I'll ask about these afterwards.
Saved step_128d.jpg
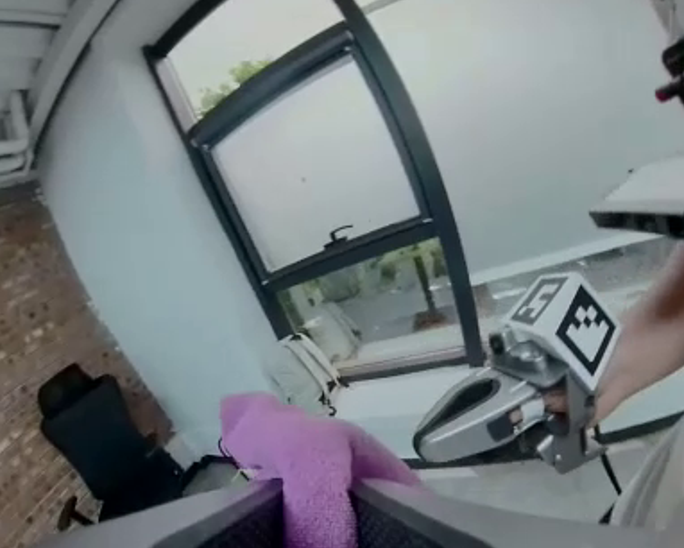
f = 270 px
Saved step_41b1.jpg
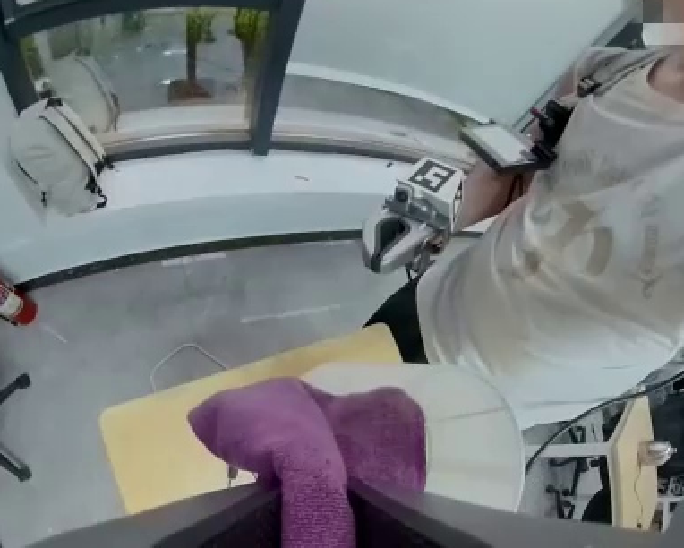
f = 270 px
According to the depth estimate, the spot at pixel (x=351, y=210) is 150 cm from the camera.
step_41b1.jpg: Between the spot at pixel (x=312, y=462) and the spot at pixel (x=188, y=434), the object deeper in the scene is the spot at pixel (x=188, y=434).
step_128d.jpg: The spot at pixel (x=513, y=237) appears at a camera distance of 106 cm.
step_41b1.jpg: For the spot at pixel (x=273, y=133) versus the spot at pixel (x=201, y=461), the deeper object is the spot at pixel (x=273, y=133).
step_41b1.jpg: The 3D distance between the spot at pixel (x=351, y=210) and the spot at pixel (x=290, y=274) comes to 48 cm.
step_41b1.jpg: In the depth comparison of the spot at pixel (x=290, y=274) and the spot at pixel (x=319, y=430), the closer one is the spot at pixel (x=319, y=430).
